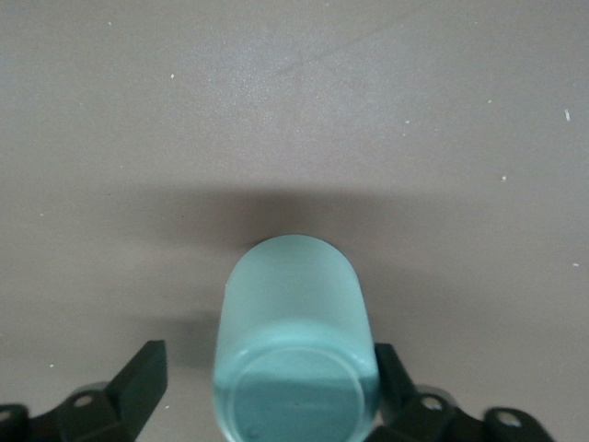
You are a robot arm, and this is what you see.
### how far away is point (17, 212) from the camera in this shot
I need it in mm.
186 millimeters

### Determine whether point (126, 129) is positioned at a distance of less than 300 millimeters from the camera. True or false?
True

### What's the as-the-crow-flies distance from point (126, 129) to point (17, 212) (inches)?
2.9 inches

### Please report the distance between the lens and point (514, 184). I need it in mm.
184 millimeters

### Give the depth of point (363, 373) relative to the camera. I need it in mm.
110 millimeters

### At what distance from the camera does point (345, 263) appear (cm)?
18.4 centimeters

